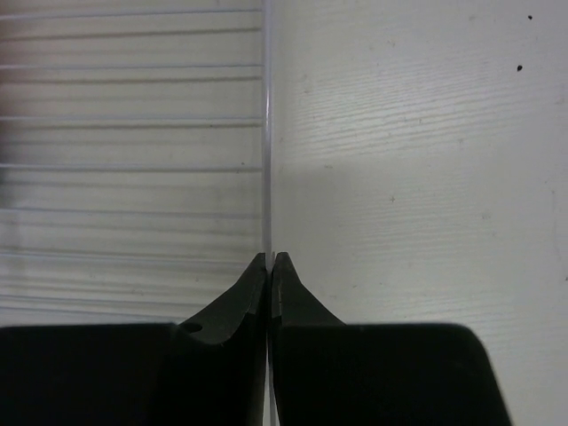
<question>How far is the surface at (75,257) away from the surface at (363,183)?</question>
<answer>about 21.2 centimeters</answer>
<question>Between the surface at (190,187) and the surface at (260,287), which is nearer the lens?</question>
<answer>the surface at (260,287)</answer>
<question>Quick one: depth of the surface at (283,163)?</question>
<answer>about 22.9 centimeters</answer>
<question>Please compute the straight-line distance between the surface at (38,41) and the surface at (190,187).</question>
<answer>about 14.0 centimeters</answer>
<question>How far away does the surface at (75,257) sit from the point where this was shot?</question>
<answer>about 25.4 centimeters</answer>
